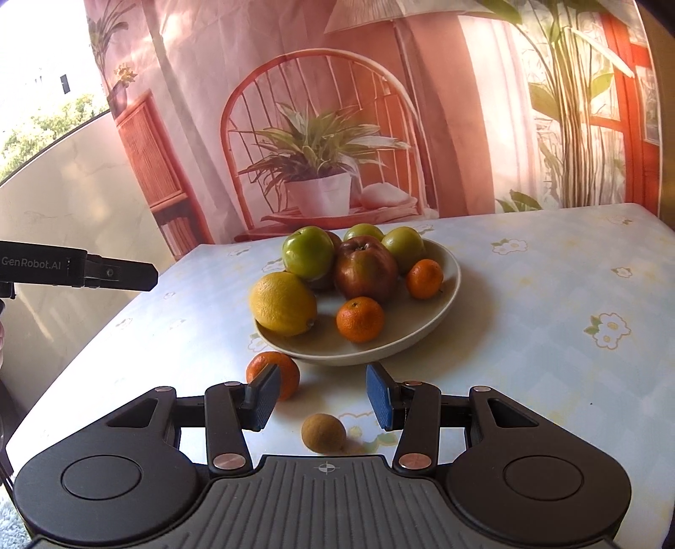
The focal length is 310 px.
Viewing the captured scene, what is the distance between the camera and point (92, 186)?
78.2cm

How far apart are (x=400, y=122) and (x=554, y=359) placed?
0.440m

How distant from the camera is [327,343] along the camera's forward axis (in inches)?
10.32

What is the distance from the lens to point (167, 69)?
498 mm

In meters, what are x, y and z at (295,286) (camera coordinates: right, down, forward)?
(-0.024, -0.007, 0.267)

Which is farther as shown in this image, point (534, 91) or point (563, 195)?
point (563, 195)

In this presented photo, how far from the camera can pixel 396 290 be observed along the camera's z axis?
297 millimetres

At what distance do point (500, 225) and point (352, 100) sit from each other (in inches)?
12.49

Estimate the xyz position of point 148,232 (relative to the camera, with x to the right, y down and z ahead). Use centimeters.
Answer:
(-59.9, -21.5, 94.5)

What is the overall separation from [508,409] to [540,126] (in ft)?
1.746

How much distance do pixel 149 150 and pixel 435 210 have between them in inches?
26.84

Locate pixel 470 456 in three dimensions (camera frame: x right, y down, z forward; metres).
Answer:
(0.031, 0.034, 0.055)

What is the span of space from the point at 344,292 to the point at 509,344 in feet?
0.479

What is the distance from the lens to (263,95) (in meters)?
0.498

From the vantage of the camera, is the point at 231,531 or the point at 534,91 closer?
the point at 231,531

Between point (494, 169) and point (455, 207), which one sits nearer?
point (494, 169)

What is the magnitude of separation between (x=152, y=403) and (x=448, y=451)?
151mm

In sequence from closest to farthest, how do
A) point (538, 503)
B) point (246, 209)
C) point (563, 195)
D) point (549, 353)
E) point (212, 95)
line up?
point (538, 503), point (549, 353), point (563, 195), point (212, 95), point (246, 209)

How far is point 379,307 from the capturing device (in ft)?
0.793

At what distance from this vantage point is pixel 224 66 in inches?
18.69

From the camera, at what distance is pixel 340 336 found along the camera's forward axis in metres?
0.264

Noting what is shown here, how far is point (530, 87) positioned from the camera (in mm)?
342

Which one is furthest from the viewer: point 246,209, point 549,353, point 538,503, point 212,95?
point 246,209
